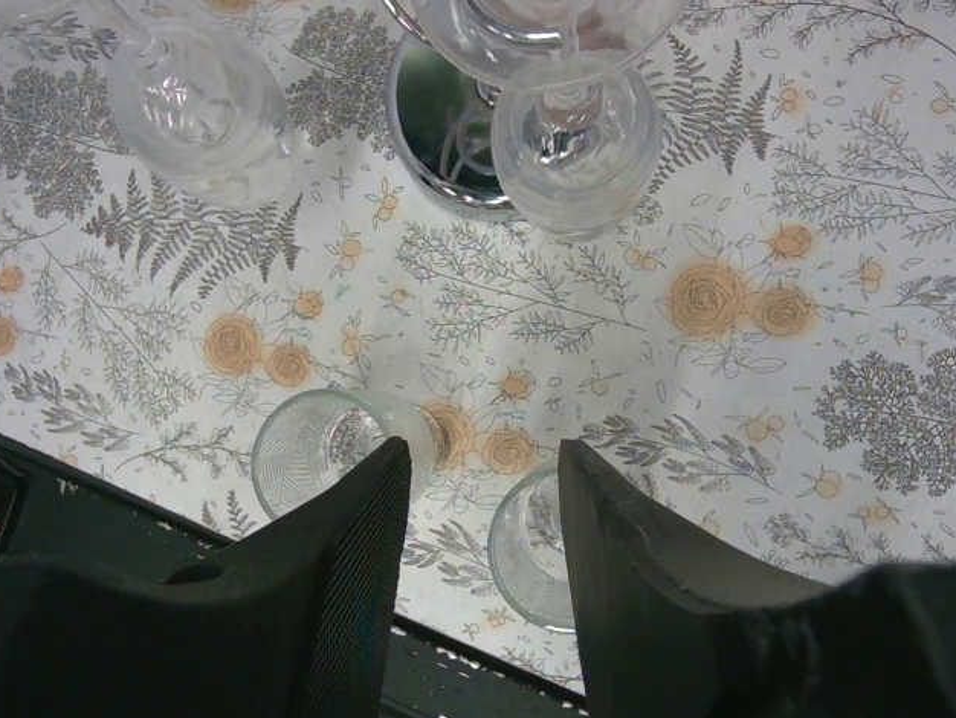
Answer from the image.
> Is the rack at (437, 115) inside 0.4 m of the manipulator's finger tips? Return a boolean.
True
